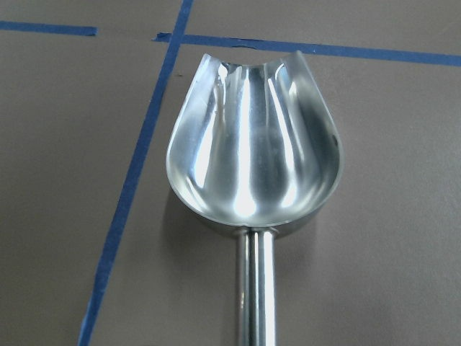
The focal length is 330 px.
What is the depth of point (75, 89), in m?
0.27
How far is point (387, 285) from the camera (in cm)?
19.4
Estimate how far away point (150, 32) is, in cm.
28.6
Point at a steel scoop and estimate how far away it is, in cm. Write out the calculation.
Pixel: (255, 163)
Endpoints: (166, 159), (311, 215)
Span in pixels = √((311 - 166)² + (215 - 159)²) = 155 px
Real span ≈ 9.0 cm
Depth = focal length × real span / span in pixels = 330 × 9.0 / 155 = 19.2 cm
